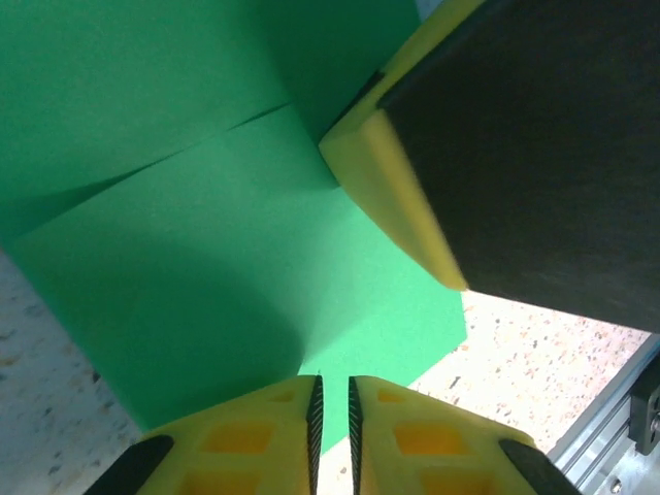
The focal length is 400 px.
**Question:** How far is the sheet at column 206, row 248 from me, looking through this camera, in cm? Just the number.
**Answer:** 8.1

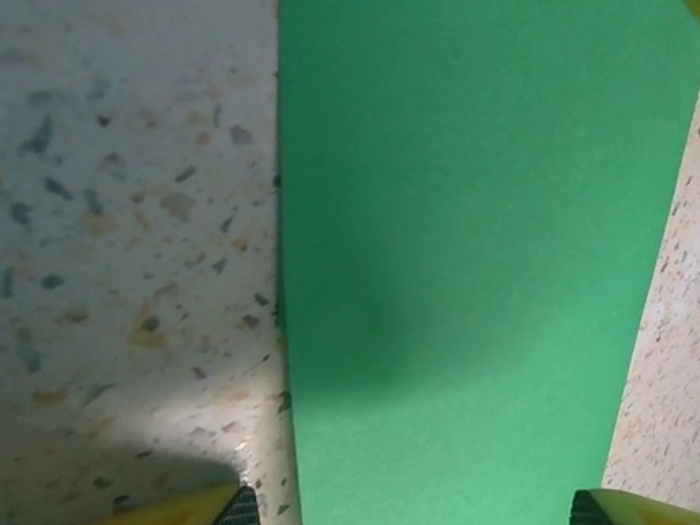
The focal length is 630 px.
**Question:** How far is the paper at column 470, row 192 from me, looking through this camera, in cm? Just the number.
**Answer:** 9.7

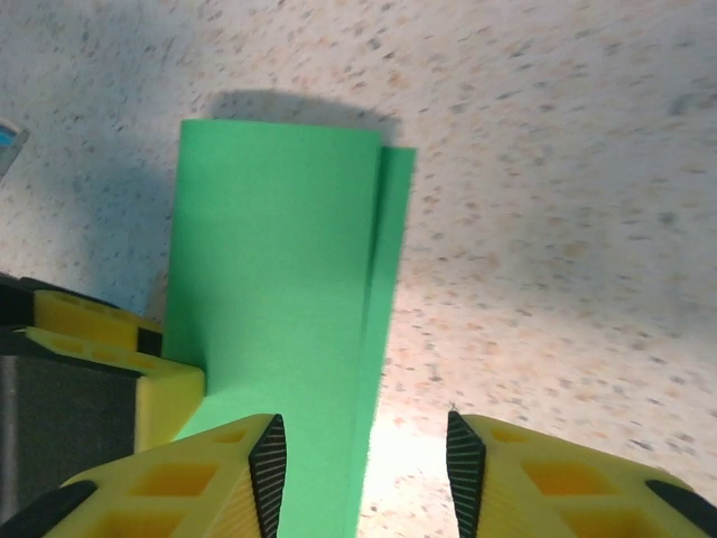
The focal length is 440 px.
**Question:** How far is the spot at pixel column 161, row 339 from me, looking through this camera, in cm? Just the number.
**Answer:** 19.5

